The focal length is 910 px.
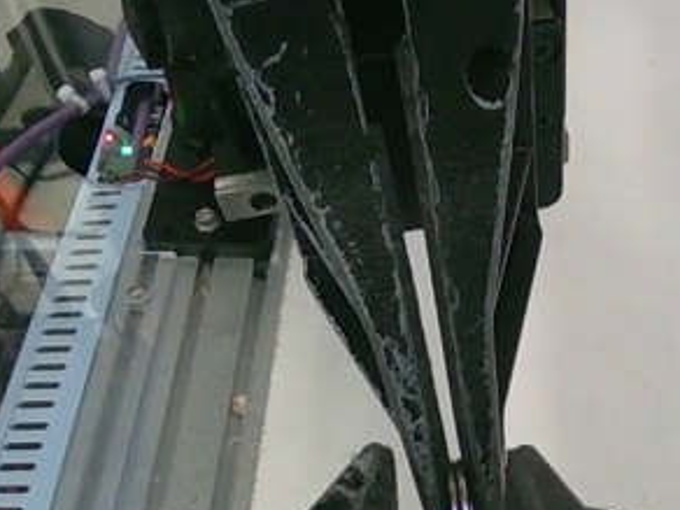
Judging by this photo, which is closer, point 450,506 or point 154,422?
point 450,506

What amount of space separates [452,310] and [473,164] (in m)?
0.025

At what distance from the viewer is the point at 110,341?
1.566ft

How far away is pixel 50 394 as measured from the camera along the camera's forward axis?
46.0 cm

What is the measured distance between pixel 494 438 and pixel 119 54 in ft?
1.746

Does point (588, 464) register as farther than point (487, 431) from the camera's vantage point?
Yes

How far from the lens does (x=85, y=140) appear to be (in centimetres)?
58.9

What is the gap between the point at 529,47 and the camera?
0.492 feet

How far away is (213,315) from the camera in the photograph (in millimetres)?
482

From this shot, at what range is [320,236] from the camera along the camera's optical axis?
153mm

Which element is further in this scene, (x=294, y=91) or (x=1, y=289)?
(x=1, y=289)

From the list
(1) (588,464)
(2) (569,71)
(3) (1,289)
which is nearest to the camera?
(1) (588,464)

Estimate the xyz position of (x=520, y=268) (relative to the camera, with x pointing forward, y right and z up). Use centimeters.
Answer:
(16.1, 3.2, -0.2)

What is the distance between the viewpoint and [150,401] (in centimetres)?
45.0

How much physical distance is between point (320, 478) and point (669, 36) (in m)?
0.393

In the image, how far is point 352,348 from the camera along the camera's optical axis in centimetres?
16.0

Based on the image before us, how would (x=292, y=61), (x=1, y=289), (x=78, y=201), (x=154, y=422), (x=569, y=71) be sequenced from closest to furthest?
(x=292, y=61), (x=154, y=422), (x=1, y=289), (x=78, y=201), (x=569, y=71)

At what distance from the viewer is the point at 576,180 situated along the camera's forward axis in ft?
1.716

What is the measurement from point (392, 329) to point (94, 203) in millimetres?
422

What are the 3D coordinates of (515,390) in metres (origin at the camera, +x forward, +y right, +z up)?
(0.432, 0.086, -0.066)

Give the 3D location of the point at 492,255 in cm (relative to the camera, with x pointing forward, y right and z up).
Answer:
(15.1, 2.6, 0.0)

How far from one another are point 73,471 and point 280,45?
33.4cm

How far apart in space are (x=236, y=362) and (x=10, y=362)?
0.117 m
